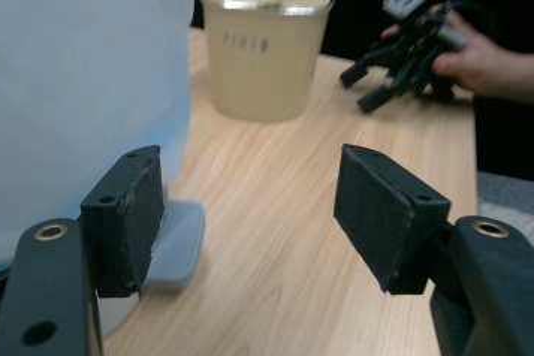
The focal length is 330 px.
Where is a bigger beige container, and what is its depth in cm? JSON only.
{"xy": [265, 35], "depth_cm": 33.0}
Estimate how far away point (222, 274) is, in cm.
23.7
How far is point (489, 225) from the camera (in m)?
0.070
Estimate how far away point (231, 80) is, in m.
0.373
